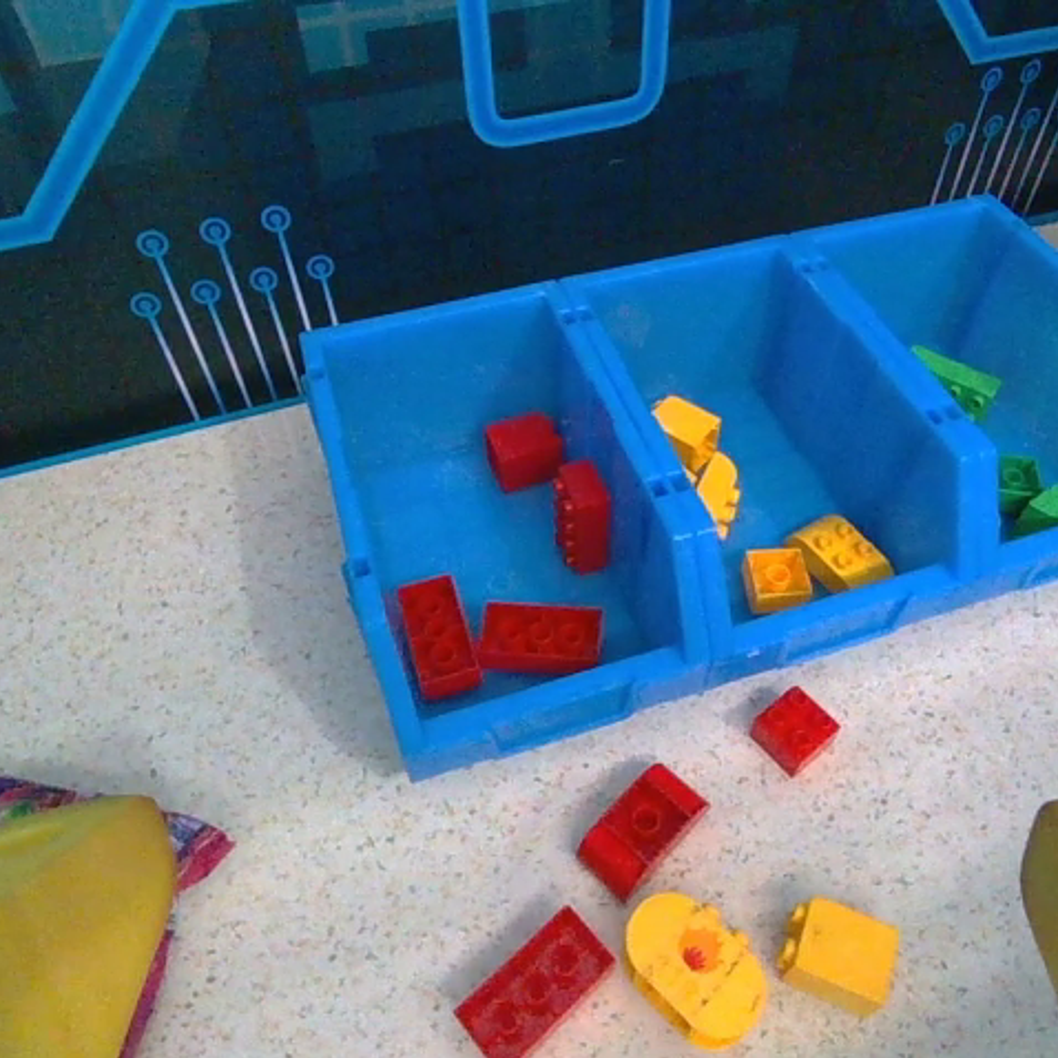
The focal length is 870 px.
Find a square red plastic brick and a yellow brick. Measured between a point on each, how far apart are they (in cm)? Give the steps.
Square red plastic brick: at (558, 968), depth ≈ 36.5 cm
Yellow brick: at (837, 952), depth ≈ 35.8 cm
Offset across the image ≈ 11.7 cm
Depth offset = 36.5 - 35.8 = 0.7 cm
Distance = √(offset across the image² + depth offset²) = √(11.7² + 0.7²) = 11.7 cm
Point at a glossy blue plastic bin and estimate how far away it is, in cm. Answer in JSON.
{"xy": [784, 333], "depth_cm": 54.8}
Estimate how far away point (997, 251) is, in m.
0.561
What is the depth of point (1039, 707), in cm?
46.2
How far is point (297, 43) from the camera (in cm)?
46.4
